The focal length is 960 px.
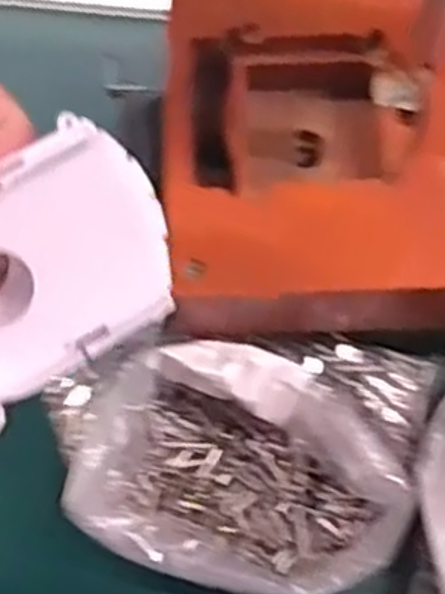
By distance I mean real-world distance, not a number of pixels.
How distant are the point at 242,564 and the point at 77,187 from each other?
161 millimetres

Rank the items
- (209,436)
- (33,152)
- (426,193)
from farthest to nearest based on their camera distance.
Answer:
(209,436), (426,193), (33,152)

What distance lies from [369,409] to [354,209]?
0.079 m

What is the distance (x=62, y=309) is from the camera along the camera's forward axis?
0.293 metres

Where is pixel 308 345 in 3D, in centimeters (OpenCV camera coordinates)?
(3.5, 1.9, 38.4)

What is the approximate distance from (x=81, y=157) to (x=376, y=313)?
147 millimetres

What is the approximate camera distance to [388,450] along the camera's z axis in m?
0.367

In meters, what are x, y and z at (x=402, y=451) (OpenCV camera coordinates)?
(0.069, 0.059, 0.369)

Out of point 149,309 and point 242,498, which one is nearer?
point 149,309

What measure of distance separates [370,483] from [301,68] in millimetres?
169

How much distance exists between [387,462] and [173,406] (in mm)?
86

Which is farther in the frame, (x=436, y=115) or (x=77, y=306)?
(x=436, y=115)

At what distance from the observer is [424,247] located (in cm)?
34.3

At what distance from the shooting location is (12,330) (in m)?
0.288

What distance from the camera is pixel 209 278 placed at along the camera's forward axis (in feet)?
1.123

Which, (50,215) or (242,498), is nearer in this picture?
(50,215)

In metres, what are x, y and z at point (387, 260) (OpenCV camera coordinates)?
(0.059, -0.013, 0.343)

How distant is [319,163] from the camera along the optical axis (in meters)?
0.394

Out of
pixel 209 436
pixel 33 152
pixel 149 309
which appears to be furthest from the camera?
pixel 209 436

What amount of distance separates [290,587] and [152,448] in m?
0.075

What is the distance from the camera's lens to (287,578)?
1.177ft

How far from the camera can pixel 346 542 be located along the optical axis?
14.45 inches

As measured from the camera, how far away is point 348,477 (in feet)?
1.207
